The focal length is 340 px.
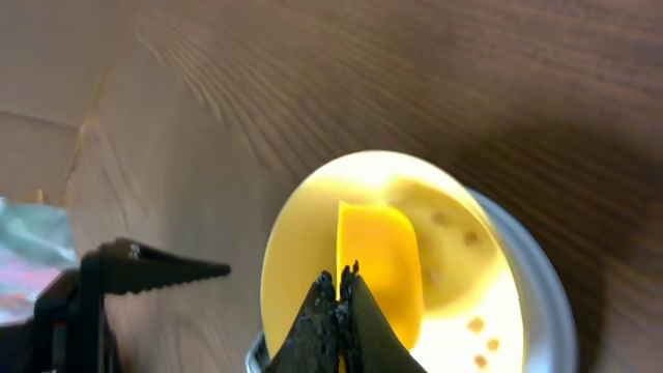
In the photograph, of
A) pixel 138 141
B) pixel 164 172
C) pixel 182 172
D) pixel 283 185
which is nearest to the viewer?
pixel 283 185

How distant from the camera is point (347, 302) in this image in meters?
0.08

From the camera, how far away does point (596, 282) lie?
15.2 cm

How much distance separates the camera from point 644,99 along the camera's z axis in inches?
5.90

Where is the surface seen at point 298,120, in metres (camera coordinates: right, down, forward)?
(-0.026, -0.057, 0.298)

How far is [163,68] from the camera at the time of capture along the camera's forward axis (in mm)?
518

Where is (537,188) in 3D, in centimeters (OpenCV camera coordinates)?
(10.8, 0.2, 17.2)

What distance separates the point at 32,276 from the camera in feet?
2.86

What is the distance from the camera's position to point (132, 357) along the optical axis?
0.44 m

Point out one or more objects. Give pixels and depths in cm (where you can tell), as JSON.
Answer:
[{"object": "bowl", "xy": [295, 258], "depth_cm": 17.9}, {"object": "yellow scoop", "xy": [384, 270]}]

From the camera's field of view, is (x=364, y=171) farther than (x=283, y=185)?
No

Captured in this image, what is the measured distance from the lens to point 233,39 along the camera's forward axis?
15.47 inches

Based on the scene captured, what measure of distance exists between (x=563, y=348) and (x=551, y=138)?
0.10 m

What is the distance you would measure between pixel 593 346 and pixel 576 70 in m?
0.13

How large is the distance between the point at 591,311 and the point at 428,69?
0.16 m

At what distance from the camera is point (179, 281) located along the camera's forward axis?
20.8 centimetres

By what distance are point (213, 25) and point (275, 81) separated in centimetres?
17.3

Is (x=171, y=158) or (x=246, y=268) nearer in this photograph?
(x=246, y=268)
